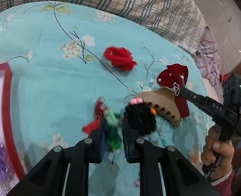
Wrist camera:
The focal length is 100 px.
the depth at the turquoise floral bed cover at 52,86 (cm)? Depth: 13.6 cm.
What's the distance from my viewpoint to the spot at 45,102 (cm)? Maybe 12.2 cm.
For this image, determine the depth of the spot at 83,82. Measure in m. About 0.167 m.
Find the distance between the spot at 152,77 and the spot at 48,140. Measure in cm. Around 24.0 cm, point to point.
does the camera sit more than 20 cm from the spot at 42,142 no
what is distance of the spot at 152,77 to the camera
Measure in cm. Approximately 23.2 cm.
